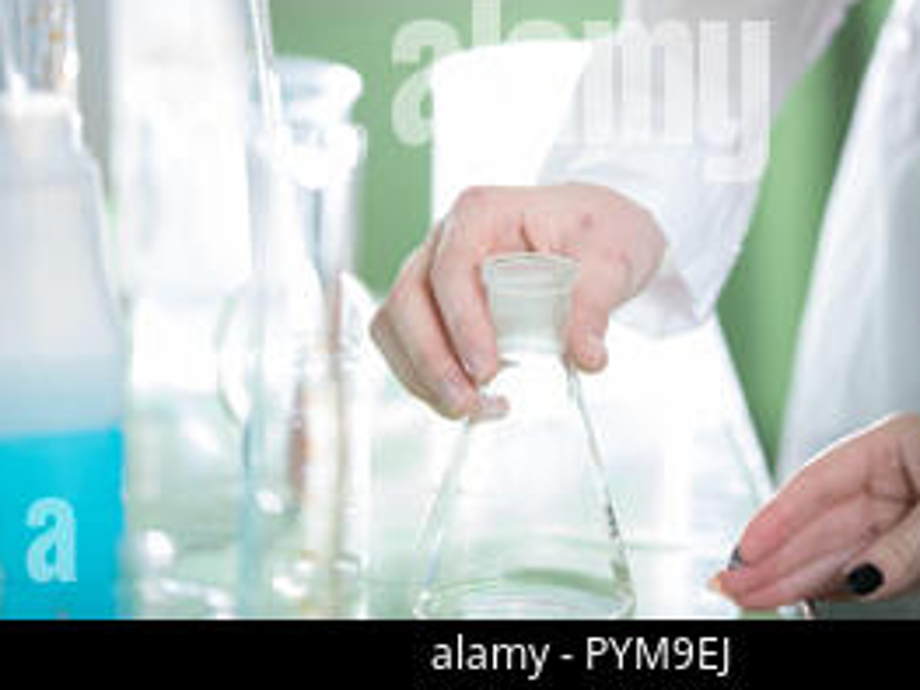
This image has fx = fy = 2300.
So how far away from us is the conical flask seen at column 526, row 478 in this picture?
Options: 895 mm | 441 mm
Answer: 895 mm
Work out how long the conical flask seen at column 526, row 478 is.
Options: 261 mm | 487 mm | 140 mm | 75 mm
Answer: 140 mm
